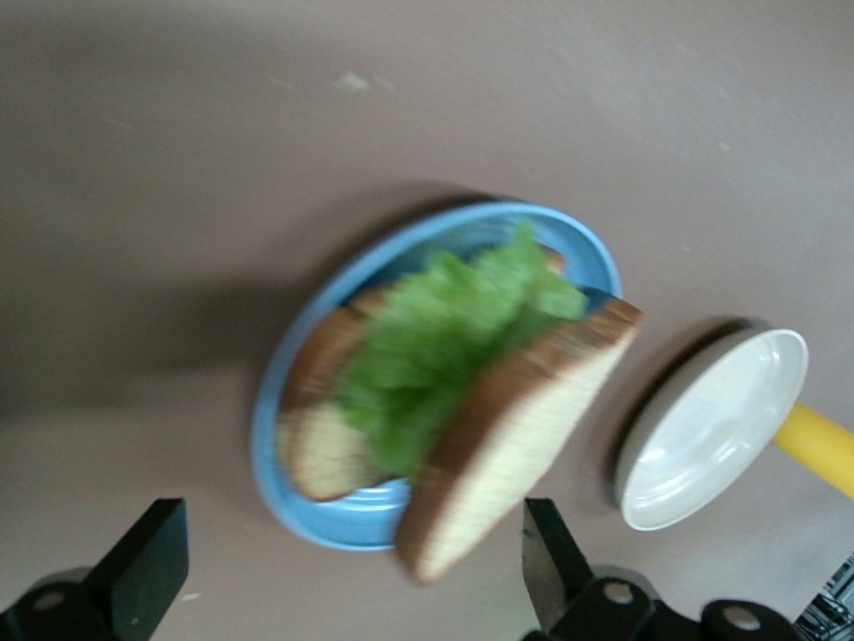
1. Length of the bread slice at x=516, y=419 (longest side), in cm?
Roughly 10.4 cm at its longest.
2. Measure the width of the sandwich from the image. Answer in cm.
Close to 9.4 cm.
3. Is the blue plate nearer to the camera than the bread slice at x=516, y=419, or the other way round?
Looks like the bread slice.
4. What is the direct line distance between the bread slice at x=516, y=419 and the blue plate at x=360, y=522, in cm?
My estimate is 15.2 cm.
